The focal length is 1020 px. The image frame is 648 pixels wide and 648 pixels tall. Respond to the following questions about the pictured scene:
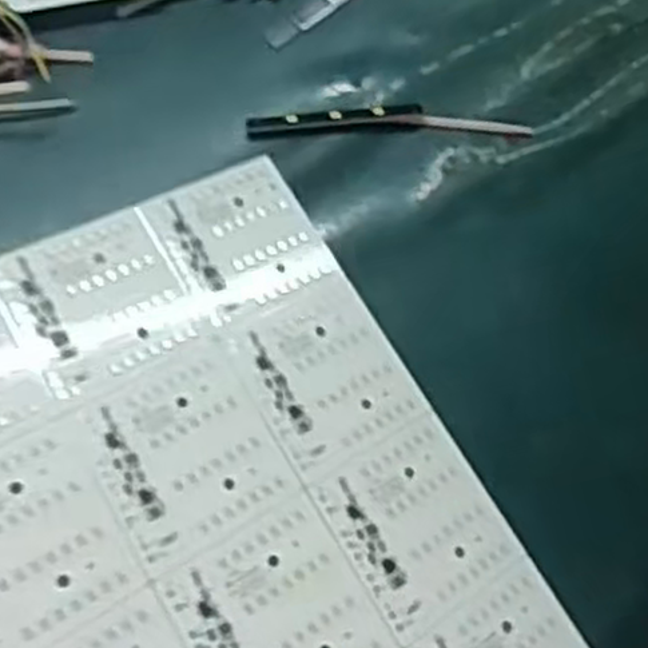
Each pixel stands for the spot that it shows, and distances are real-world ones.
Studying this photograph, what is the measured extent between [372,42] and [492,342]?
130mm

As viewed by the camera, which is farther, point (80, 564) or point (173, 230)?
point (173, 230)

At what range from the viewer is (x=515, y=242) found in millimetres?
388

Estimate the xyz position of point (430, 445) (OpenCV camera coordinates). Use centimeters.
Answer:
(3.7, 4.1, 36.1)

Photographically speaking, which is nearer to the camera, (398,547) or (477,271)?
(398,547)

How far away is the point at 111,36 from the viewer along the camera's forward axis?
1.303 ft

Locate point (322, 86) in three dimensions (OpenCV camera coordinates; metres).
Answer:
(-0.001, -0.095, 0.399)

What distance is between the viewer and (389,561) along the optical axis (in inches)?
13.37

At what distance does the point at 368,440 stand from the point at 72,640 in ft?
0.367

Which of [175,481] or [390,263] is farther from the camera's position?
[390,263]

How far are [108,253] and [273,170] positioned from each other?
0.240ft

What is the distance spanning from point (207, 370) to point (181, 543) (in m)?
0.056

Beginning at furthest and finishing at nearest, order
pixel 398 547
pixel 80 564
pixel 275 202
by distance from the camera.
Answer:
pixel 275 202
pixel 398 547
pixel 80 564

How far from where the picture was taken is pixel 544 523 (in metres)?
0.359

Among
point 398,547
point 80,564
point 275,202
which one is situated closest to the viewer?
point 80,564

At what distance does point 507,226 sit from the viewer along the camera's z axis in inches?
15.30

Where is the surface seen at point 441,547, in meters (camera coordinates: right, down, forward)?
(0.039, 0.073, 0.348)

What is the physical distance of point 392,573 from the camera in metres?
0.339

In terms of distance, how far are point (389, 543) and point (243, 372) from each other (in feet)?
0.240

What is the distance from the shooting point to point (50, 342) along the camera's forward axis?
12.98 inches

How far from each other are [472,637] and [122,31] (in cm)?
25.7

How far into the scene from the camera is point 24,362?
0.324 meters

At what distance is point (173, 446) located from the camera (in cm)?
33.0
